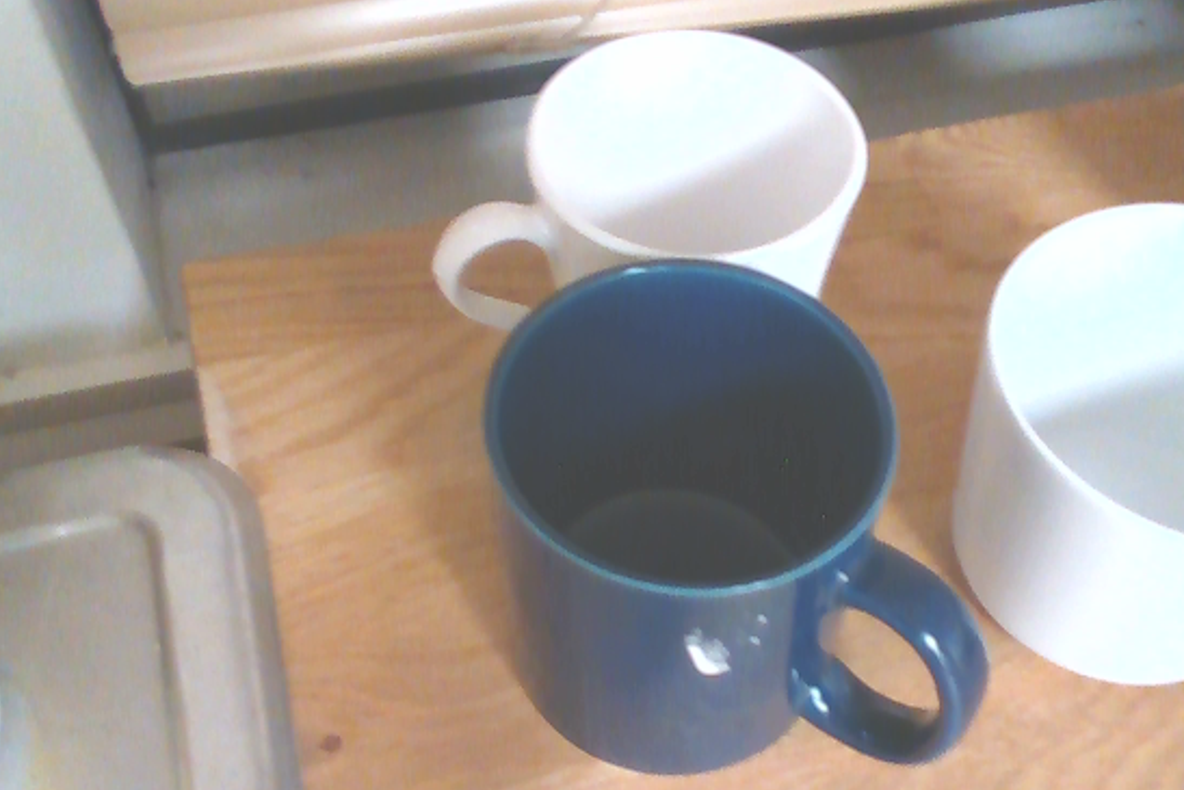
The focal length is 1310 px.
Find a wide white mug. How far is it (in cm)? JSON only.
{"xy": [1165, 438], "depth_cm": 35.5}
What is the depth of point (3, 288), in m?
0.434
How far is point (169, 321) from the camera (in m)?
0.476
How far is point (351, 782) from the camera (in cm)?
30.8
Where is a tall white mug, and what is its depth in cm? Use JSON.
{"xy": [689, 148], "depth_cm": 34.8}
